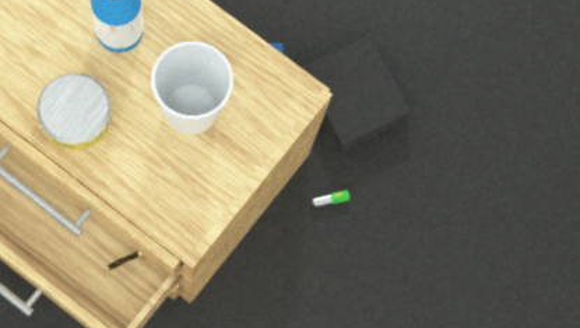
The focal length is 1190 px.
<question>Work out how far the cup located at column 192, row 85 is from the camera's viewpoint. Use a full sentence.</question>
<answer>The camera sees the cup located at column 192, row 85 at a depth of 1.40 m.</answer>
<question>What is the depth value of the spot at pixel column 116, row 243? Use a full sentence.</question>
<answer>Measured from the camera, the spot at pixel column 116, row 243 is 1.51 m away.</answer>
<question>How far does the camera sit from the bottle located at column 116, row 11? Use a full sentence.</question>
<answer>The bottle located at column 116, row 11 appears at a camera distance of 1.30 m.</answer>
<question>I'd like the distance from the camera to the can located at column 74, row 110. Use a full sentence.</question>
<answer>The can located at column 74, row 110 has a depth from the camera of 1.35 m.</answer>
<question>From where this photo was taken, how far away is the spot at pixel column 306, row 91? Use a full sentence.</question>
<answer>In camera coordinates, the spot at pixel column 306, row 91 has a depth of 1.42 m.</answer>
